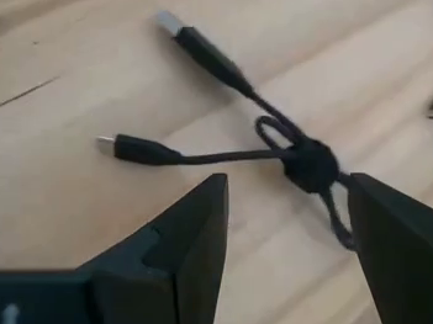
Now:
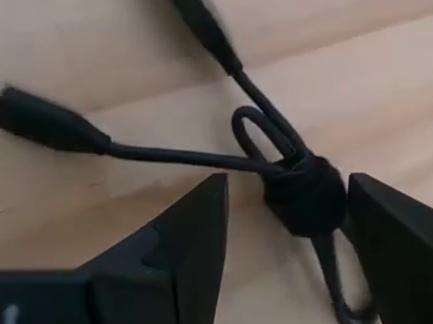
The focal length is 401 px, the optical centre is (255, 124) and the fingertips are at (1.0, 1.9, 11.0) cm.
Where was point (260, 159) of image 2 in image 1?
[278, 148]
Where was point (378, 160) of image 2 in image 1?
[356, 131]
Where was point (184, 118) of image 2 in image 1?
[222, 130]
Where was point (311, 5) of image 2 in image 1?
[289, 34]
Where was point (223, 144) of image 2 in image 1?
[252, 143]
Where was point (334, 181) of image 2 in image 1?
[328, 155]
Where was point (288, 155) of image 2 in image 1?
[296, 142]
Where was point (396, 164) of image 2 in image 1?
[369, 131]
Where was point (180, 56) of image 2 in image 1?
[211, 90]
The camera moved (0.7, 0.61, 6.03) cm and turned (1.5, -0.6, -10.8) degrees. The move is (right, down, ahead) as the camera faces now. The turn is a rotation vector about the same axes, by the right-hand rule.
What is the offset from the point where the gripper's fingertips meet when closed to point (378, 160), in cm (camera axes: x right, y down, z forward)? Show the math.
In image 1: (356, 131)
Lens distortion: small
Without the rotation = (356, 131) rotated by (-1.5, 0.6, 10.8) degrees = (356, 161)
Disparity in x = 356 - 378 = -22 px
Pixels from centre = 356 - 255 = 101 px
Depth = (focal length · move right - pixels from centre · move ahead) / disparity = (401 · 0.7 - 101 · 6.03) / (-22) = (280.7 - 609.03) / (-22) = -328.33 / (-22) = 14.9 cm
Right of the camera = (x - centre x) · depth / focal length = (378 - 255) · 14.9 / 401 = 4.6 cm
Down from the camera = (y - centre y) · depth / focal length = (160 - 124) · 14.9 / 401 = 1.3 cm
From the fingertips = (right, down, depth) - fingertips = (4.6, 1.3, 14.9) - (1.0, 1.9, 11.0) = (3.6, -0.6, 3.9) cm
Between the fingers? no
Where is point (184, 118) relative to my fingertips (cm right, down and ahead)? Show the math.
In image 1: (222, 130)
Lens distortion: small
Without the rotation = (222, 130) rotated by (-1.5, 0.6, 10.8) degrees = (225, 135)
Disparity in x = 225 - 184 = 41 px
Pixels from centre = 225 - 255 = -30 px
Depth = (focal length · move right - pixels from centre · move ahead) / disparity = (401 · 0.7 - (-30) · 6.03) / 41 = (280.7 - (-180.9)) / 41 = 461.6 / 41 = 11.3 cm
Right of the camera = (x - centre x) · depth / focal length = (184 - 255) · 11.3 / 401 = -2.0 cm
Down from the camera = (y - centre y) · depth / focal length = (118 - 124) · 11.3 / 401 = -0.2 cm
From the fingertips = (right, down, depth) - fingertips = (-2.0, -0.2, 11.3) - (1.0, 1.9, 11.0) = (-3.0, -2.1, 0.3) cm
Between the fingers? no
